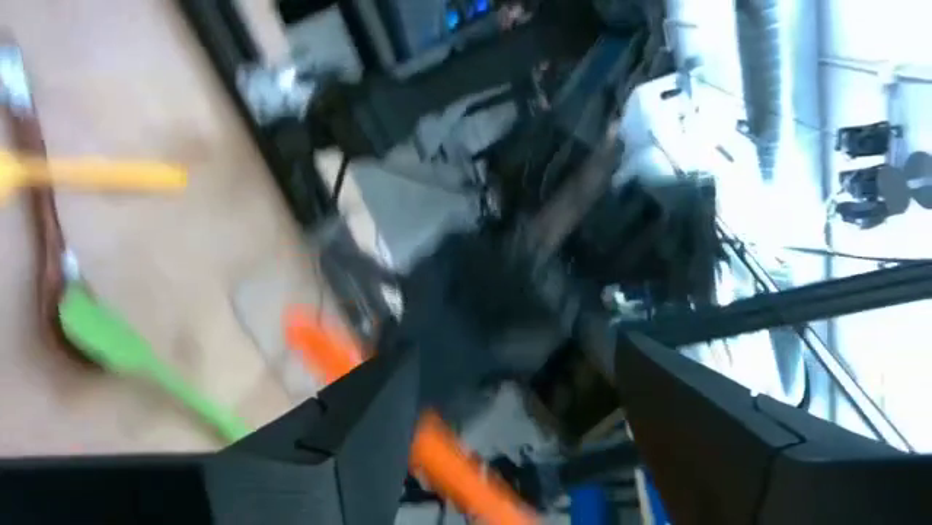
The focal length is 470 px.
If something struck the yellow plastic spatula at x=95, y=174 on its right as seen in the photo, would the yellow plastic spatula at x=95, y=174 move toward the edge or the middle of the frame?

the edge

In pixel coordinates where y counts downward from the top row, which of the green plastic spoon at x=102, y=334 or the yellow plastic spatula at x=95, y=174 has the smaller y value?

the yellow plastic spatula

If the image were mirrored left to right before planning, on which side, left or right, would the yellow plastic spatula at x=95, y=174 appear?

right

